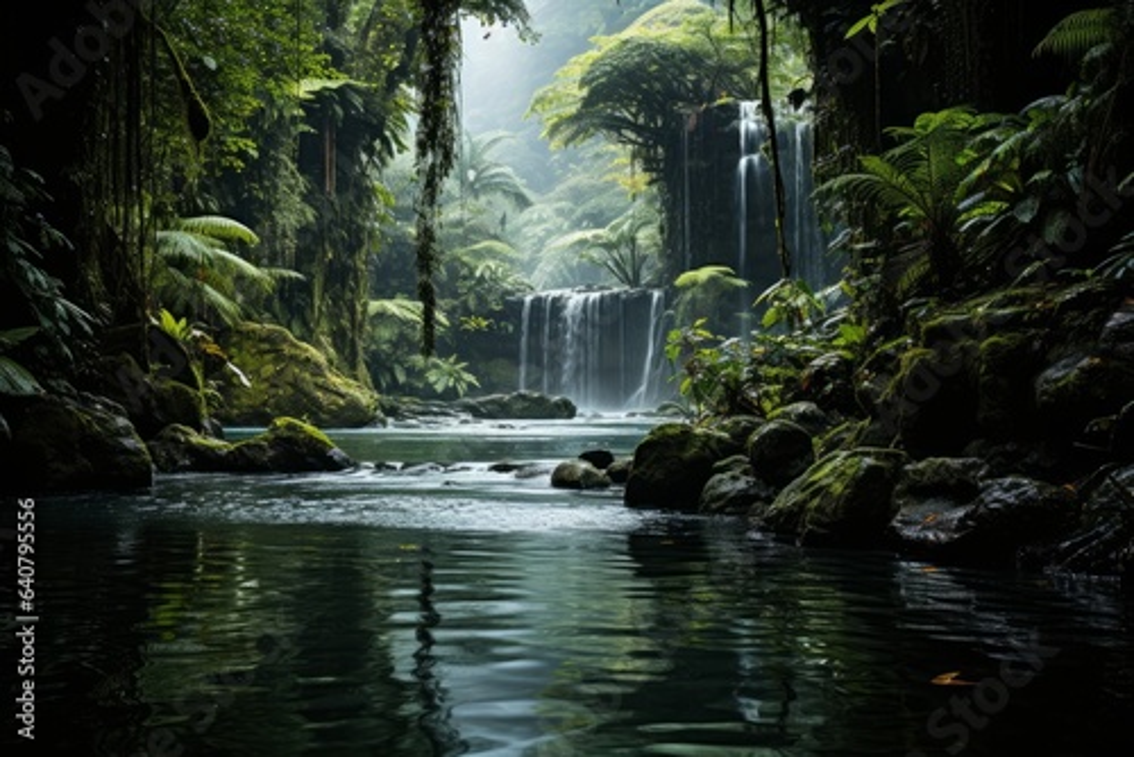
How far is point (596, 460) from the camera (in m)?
10.141
